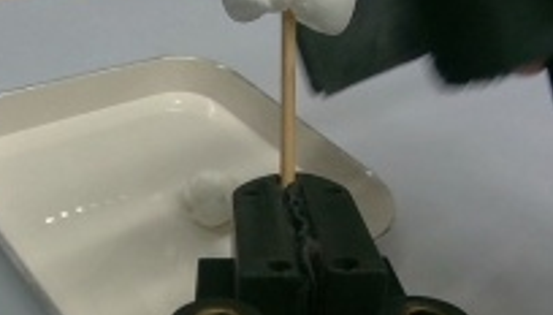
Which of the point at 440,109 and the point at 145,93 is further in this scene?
the point at 440,109

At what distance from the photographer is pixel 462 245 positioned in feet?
0.887

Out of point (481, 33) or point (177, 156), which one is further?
point (177, 156)

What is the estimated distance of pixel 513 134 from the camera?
1.196 feet

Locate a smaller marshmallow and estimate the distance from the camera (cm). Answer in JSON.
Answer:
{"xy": [207, 196], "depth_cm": 24.0}

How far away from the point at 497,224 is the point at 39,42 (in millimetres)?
263

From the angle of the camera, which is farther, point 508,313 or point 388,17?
point 508,313

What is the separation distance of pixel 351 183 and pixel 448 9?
7.24 inches

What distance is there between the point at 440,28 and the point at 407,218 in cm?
19.8

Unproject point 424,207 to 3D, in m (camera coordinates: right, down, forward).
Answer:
(0.070, 0.025, 0.286)

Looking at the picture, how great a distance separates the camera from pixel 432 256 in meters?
0.260

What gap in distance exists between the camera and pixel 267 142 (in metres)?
0.295

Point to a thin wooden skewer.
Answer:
(285, 107)

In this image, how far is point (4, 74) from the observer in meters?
0.297

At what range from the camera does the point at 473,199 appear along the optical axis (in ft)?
0.987

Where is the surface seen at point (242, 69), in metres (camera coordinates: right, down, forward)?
(-0.021, -0.052, 0.355)

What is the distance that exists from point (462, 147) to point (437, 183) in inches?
1.71

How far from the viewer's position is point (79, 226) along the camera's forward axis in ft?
0.734

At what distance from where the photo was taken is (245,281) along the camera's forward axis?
0.232 feet
